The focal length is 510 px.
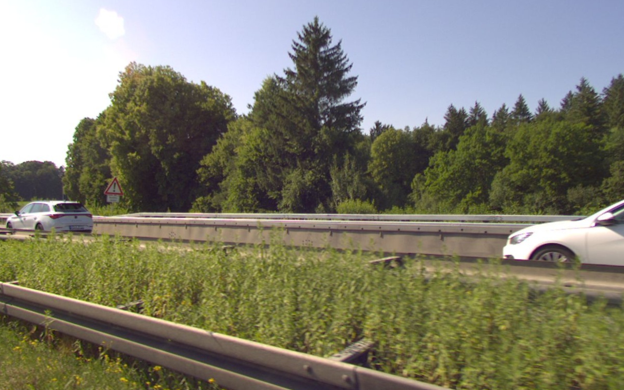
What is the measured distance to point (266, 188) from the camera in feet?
129

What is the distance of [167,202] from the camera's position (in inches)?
2640

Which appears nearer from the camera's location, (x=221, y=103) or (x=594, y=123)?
(x=221, y=103)

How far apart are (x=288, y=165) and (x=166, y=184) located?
28.6 metres

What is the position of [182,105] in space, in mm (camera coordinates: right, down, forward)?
(-17359, -11584, 68093)

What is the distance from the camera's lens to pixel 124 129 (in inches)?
2516

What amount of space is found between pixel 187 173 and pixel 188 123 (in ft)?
23.8

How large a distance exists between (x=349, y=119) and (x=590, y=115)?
57.0 meters

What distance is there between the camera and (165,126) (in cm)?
6264

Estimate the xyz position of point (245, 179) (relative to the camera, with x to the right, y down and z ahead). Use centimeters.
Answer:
(-564, -128, 4310)

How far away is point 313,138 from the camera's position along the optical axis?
3818 cm

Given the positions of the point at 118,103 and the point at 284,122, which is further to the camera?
the point at 118,103

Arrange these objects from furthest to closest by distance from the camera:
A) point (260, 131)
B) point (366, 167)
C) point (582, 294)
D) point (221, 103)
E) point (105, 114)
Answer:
point (221, 103), point (105, 114), point (260, 131), point (366, 167), point (582, 294)

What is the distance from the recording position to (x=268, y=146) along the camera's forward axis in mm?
41839

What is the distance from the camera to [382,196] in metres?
35.4

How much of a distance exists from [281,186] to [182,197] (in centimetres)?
2752

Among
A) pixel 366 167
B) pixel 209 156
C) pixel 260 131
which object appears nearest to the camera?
pixel 366 167

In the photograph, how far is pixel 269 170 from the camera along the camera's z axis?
39948 millimetres

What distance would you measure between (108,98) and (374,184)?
4649 centimetres

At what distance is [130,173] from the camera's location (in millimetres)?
62567

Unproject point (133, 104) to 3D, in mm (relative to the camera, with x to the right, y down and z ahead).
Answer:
(-23035, -11386, 65419)

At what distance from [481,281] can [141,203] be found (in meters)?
68.3

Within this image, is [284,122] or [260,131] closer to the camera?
[284,122]
